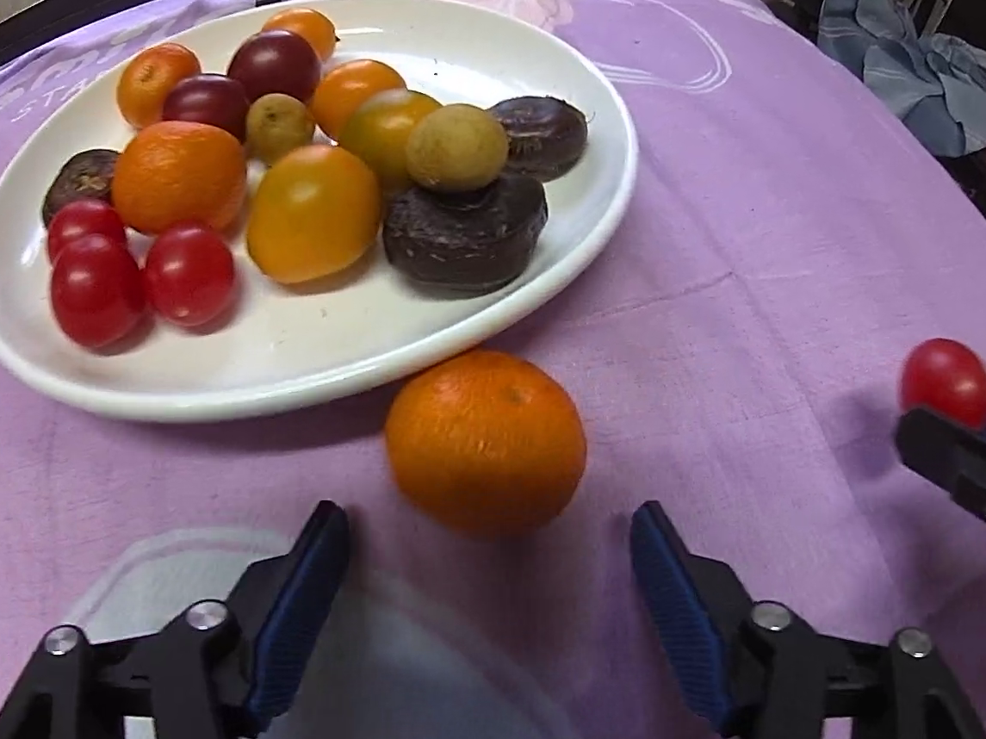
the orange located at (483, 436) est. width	4 centimetres
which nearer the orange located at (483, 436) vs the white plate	the orange
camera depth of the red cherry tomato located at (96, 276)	11 centimetres
